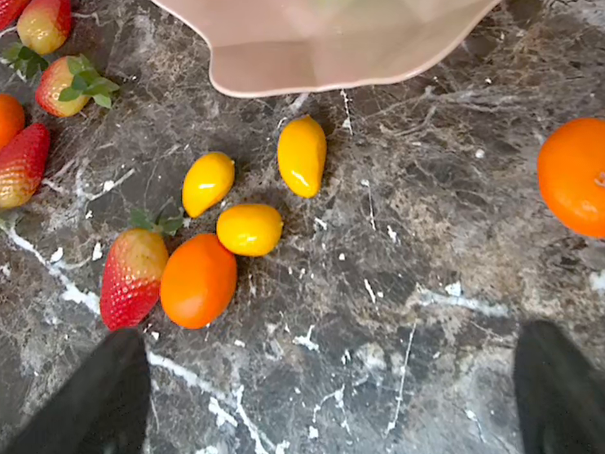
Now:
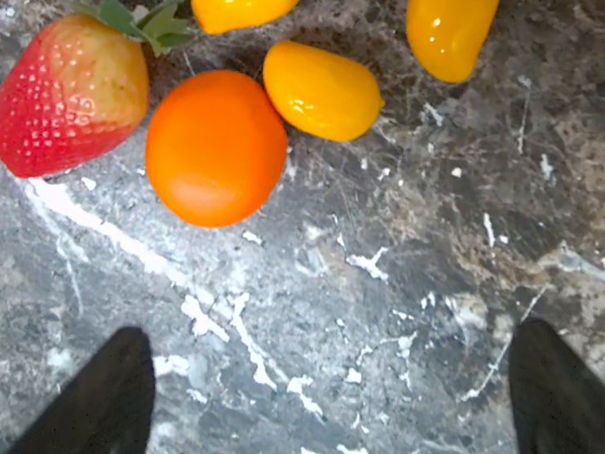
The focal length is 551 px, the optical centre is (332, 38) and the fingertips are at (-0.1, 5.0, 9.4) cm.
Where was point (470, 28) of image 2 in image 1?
[304, 159]
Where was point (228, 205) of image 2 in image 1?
[200, 307]
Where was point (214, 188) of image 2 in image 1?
[187, 296]
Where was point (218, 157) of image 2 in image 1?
[189, 277]
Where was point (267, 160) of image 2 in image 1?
[217, 273]
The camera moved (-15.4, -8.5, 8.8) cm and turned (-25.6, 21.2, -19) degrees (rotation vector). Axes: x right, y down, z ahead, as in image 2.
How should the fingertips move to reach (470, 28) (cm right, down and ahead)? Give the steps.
Match in image 1: (304, 159)
Lens distortion: small
With the camera's turn undone = (304, 159) rotated by (25.6, -21.2, 19) degrees = (85, -146)
Shift in x = 85 − 470 = -385 px
Pixels from centre = 85 − 332 = -247 px
Depth = (focal length × move right − pixels from centre × move ahead) ÷ shift = (551 × (-15.4) − (-247) × 8.8) ÷ (-385) = (-8485.4 − (-2173.6)) ÷ (-385) = -6311.8 ÷ (-385) = 16.4 cm
Right of the camera = (x − centre x) × depth ÷ focal length = (470 − 332) × 16.4 ÷ 551 = 4.1 cm
Down from the camera = (y − centre y) × depth ÷ focal length = (28 − 38) × 16.4 ÷ 551 = -0.3 cm
Offset = (right, down, depth) − fingertips = (4.1, -0.3, 16.4) − (-0.1, 5.0, 9.4) = (4.2, -5.3, 7.0) cm
Between the fingers? no
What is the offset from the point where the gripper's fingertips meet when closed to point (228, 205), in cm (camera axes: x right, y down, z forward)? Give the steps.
Match in image 1: (200, 307)
Lens distortion: small
With the camera's turn undone = (200, 307) rotated by (25.6, -21.2, 19) degrees = (-74, -30)
Shift in x = -74 − 228 = -302 px
Pixels from centre = -74 − 332 = -406 px
Depth = (focal length × move right − pixels from centre × move ahead) ÷ shift = (551 × (-15.4) − (-406) × 8.8) ÷ (-302) = (-8485.4 − (-3572.8)) ÷ (-302) = -4912.6 ÷ (-302) = 16.3 cm
Right of the camera ≈ -3.1 cm
Down from the camera ≈ 4.6 cm
Offset = (right, down, depth) − fingertips = (-3.1, 4.6, 16.3) − (-0.1, 5.0, 9.4) = (-3.0, -0.4, 6.9) cm
Between the fingers? no
